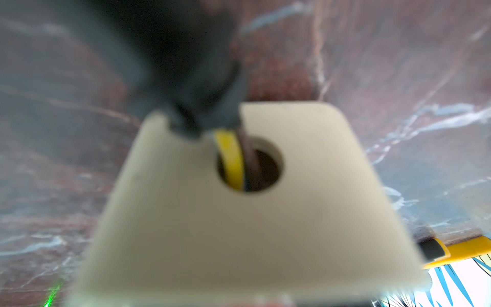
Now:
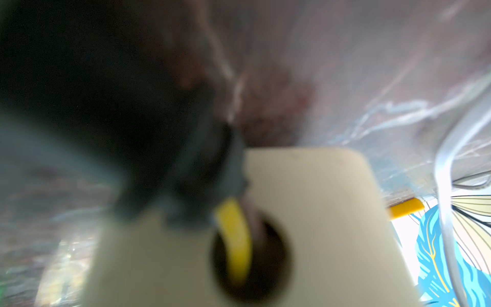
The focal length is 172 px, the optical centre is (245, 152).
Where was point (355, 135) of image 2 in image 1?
[404, 135]
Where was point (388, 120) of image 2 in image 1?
[436, 121]
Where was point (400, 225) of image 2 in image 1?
[467, 277]
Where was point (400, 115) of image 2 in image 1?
[447, 117]
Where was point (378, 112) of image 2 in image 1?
[426, 113]
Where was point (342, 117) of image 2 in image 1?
[393, 116]
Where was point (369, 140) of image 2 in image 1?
[418, 143]
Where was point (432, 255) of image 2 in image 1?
out of view
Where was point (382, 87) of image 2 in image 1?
[428, 91]
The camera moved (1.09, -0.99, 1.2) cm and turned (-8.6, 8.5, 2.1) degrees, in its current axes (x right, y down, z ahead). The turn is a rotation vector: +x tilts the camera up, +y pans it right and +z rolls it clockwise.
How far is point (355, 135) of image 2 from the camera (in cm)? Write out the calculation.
In image 1: (404, 135)
Lens distortion: small
With the camera's turn undone = (404, 135) rotated by (8.6, -8.5, -2.1) degrees = (364, 107)
Disparity in y = 107 - 135 = -28 px
Pixels from centre = 107 - 152 = -45 px
Depth = (focal length * move down - pixels from centre * move ahead) / disparity = (172 * (-0.99) - (-45) * 1.2) / (-28) = (-170.28 - (-54)) / (-28) = -116.28 / (-28) = 4.2 cm
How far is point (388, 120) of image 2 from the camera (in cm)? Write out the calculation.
In image 1: (436, 121)
Lens distortion: small
With the camera's turn undone = (436, 121) rotated by (8.6, -8.5, -2.1) degrees = (391, 94)
Disparity in y = 94 - 120 = -26 px
Pixels from centre = 94 - 152 = -58 px
Depth = (focal length * move down - pixels from centre * move ahead) / disparity = (172 * (-0.99) - (-58) * 1.2) / (-26) = (-170.28 - (-69.6)) / (-26) = -100.68 / (-26) = 3.9 cm
